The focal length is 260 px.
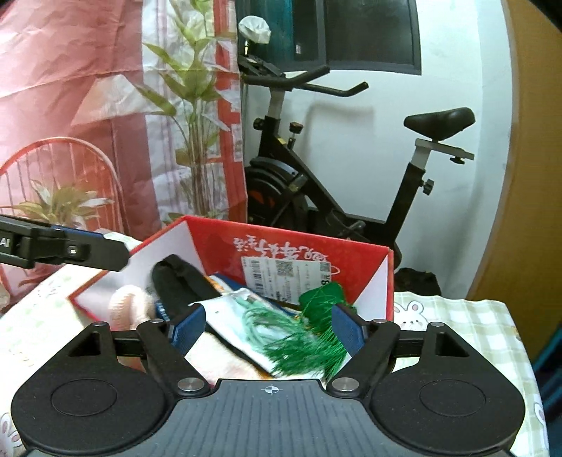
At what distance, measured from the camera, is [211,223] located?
0.38m

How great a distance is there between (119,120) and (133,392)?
0.74m

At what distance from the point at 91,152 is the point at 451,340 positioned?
750mm

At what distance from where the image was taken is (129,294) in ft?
0.83

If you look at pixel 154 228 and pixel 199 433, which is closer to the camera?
pixel 199 433

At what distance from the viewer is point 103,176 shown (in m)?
0.58

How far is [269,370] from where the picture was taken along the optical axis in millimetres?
223

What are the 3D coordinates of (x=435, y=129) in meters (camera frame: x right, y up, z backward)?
(0.488, 0.342, -0.604)

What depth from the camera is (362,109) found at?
39.26 inches

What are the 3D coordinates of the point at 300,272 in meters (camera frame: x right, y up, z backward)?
(0.041, -0.036, -0.352)

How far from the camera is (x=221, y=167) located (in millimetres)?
922

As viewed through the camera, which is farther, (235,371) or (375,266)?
(375,266)

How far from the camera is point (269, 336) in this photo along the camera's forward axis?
26.5cm

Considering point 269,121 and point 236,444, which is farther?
point 269,121

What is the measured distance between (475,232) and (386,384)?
97.2 centimetres

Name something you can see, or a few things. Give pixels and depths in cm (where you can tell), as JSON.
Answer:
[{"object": "pink plush", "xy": [127, 304], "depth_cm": 24.7}, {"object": "red patterned curtain", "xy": [69, 87]}, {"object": "white packet", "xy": [235, 313], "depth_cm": 28.8}, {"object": "black pouch", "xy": [182, 281], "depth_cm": 29.2}]

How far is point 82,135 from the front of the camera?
0.49 m

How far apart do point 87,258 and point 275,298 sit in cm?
29.9
